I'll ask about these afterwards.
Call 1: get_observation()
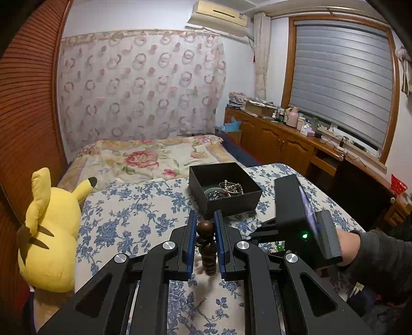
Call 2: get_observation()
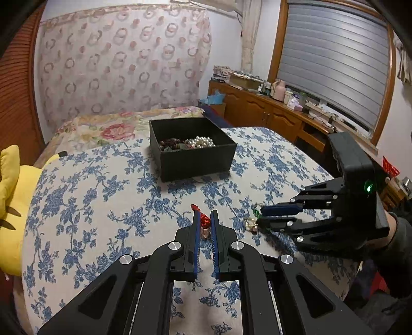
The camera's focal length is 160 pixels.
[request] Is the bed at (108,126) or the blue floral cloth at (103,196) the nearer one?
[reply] blue floral cloth
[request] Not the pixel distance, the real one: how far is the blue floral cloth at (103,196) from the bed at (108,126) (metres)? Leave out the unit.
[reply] 1.07
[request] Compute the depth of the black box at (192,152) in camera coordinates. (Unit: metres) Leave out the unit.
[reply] 0.23
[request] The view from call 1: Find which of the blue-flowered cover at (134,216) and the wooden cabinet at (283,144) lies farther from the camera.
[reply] wooden cabinet
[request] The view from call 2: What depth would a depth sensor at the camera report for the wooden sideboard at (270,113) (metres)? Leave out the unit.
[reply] 1.41
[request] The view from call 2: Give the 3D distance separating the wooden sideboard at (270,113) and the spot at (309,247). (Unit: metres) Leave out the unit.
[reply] 1.56
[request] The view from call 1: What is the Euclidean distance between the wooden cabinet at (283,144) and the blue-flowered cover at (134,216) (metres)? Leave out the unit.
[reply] 1.61
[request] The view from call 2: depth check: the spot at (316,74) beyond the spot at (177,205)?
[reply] Yes.
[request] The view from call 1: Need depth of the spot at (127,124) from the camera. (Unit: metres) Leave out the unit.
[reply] 1.82
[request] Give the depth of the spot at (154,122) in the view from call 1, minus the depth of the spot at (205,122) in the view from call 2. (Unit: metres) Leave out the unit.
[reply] 1.64
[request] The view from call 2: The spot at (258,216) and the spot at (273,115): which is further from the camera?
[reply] spot at (273,115)
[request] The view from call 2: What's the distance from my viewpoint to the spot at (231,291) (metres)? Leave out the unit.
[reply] 0.13
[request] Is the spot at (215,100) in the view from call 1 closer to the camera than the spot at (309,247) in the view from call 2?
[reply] No.
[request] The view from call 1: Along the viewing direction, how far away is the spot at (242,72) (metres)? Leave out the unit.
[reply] 2.06
